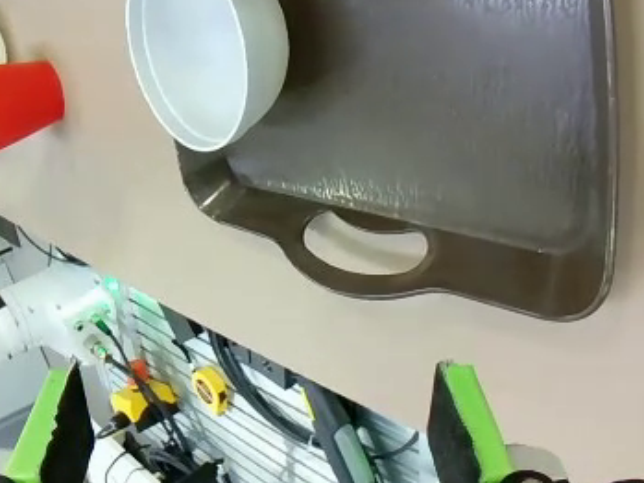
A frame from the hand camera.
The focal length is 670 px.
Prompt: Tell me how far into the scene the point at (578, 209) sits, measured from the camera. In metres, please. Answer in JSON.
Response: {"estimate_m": 0.269}

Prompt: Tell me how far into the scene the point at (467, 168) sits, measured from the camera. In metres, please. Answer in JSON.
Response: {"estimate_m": 0.302}

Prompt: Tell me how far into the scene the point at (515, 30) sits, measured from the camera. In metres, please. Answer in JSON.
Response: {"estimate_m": 0.256}

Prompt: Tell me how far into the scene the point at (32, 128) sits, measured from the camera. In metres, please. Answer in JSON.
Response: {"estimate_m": 0.589}

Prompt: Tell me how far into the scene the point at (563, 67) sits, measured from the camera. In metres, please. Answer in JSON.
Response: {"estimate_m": 0.248}

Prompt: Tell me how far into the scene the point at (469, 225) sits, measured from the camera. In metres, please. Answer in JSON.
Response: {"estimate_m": 0.314}

